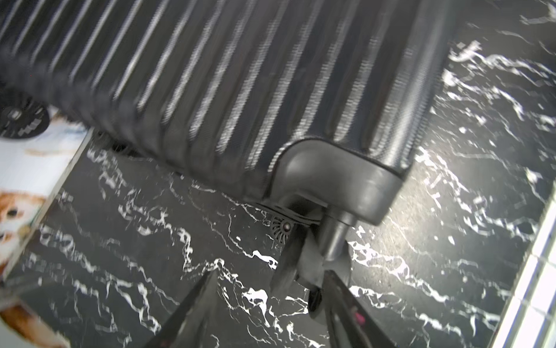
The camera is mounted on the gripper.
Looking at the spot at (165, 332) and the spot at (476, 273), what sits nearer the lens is the spot at (165, 332).
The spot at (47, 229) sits 14 inches from the camera.
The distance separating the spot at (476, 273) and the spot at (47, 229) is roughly 28 inches.
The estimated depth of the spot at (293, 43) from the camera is 5 inches.
